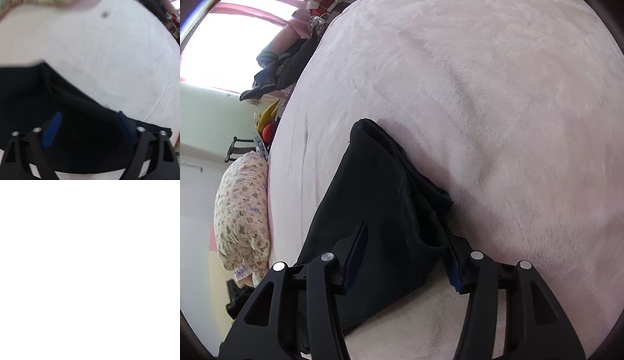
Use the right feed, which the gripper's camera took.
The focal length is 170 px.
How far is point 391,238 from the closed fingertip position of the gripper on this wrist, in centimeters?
1.8

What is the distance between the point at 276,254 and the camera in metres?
0.505

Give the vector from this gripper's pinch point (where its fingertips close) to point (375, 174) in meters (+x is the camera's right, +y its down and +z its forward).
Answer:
(-0.024, -0.041, 0.019)

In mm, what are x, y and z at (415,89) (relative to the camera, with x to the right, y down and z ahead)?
(13, -89, 151)

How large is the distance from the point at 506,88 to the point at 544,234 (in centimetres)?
10.1

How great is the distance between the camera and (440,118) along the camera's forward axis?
12.9cm

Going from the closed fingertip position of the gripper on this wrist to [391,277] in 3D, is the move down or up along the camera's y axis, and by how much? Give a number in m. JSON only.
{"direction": "down", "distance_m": 0.047}

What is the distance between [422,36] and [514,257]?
0.244 m

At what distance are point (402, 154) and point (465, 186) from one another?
61mm

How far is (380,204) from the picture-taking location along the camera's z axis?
5.83 inches

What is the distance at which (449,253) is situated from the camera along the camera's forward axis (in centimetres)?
8.0

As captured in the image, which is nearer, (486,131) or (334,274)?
(334,274)

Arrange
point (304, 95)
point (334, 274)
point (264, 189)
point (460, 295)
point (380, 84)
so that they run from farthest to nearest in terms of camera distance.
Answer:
point (264, 189) > point (304, 95) > point (380, 84) > point (460, 295) > point (334, 274)

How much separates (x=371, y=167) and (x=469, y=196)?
0.087m

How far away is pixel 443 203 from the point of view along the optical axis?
0.362ft

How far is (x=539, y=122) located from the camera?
0.257 ft

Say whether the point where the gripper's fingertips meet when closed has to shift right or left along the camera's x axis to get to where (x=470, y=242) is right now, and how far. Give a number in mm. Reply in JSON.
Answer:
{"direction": "right", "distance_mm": 43}

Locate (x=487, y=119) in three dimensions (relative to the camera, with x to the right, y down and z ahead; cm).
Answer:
(6.0, -4.2, 10.3)

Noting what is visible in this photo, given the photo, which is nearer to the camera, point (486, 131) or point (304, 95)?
point (486, 131)

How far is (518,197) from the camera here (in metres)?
0.085

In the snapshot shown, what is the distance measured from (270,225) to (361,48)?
0.776 m

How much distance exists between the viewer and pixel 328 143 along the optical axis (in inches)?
10.16

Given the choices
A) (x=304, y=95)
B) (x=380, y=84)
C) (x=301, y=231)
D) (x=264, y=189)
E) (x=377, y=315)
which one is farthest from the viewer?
(x=264, y=189)

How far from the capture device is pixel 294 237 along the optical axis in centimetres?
33.2

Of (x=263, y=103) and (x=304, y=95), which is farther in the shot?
(x=263, y=103)

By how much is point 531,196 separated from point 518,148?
1.23 inches

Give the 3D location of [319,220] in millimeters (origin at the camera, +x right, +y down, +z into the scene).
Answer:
(-99, 49, 188)
